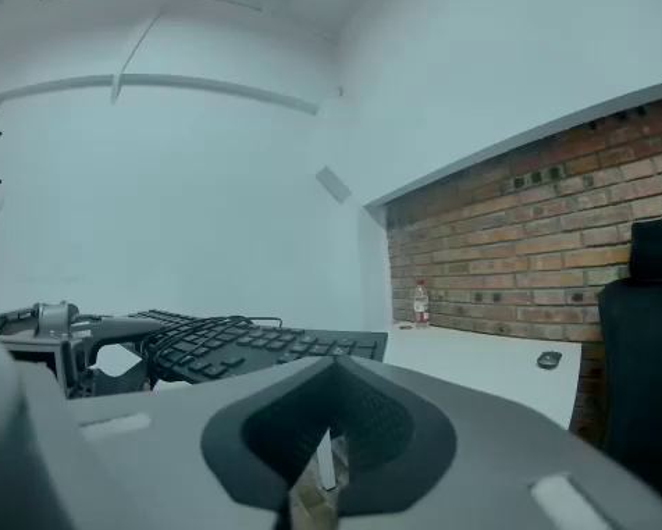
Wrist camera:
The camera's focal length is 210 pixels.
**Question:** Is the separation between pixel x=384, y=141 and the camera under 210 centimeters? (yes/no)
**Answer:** yes

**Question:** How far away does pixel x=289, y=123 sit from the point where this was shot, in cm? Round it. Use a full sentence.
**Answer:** The z-distance from the camera to pixel x=289, y=123 is 118 centimeters.

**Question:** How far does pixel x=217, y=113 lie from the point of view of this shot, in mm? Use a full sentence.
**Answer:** From where the picture was taken, pixel x=217, y=113 is about 985 millimeters away.

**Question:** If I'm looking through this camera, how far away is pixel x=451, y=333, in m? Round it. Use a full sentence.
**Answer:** Pixel x=451, y=333 has a depth from the camera of 0.81 meters.

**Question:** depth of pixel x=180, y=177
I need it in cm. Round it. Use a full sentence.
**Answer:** The estimated depth of pixel x=180, y=177 from the camera is 90 centimeters.

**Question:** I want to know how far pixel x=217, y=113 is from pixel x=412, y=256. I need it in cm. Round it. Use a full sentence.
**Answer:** The distance of pixel x=217, y=113 from pixel x=412, y=256 is about 140 centimeters.

